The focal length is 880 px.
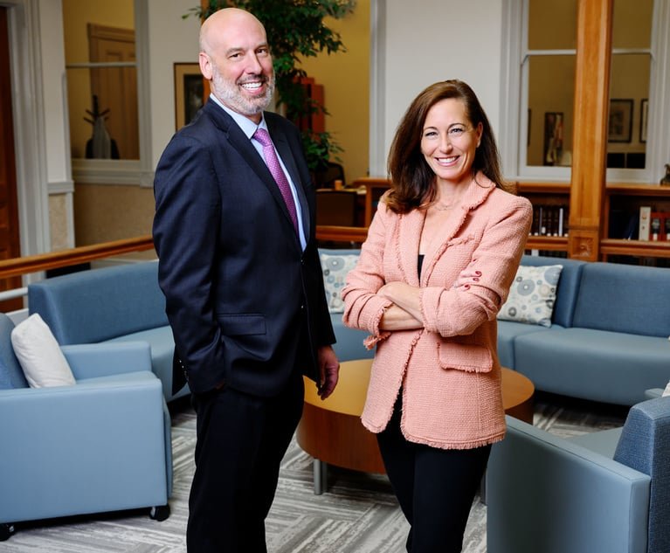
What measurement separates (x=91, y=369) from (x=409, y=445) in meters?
2.41

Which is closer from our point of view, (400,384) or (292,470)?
(400,384)

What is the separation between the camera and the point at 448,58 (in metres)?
7.35

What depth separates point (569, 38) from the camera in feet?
24.5

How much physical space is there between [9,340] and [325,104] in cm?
905

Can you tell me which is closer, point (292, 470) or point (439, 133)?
point (439, 133)

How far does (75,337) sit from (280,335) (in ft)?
9.42

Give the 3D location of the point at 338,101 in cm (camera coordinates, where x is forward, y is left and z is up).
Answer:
(1213, -5, 241)

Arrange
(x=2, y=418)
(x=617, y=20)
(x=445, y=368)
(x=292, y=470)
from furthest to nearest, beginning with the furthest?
(x=617, y=20) > (x=292, y=470) > (x=2, y=418) > (x=445, y=368)

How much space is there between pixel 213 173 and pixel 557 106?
5952mm

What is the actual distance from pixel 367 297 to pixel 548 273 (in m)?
3.45

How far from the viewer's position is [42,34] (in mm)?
7727

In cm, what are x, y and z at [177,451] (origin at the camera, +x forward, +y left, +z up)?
(444, 79, -88)

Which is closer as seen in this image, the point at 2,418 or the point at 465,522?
the point at 465,522

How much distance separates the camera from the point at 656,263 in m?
6.96

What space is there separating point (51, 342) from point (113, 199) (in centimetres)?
559

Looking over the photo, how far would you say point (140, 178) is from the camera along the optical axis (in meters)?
9.01

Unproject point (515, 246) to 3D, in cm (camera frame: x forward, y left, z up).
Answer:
(209, -43, 7)

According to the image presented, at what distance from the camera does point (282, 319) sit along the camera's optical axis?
7.34 feet

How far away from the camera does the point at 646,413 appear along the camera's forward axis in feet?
7.73

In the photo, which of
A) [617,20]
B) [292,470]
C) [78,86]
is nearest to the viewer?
[292,470]

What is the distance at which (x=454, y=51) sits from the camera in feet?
24.1

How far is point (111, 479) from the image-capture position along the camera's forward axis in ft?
11.7
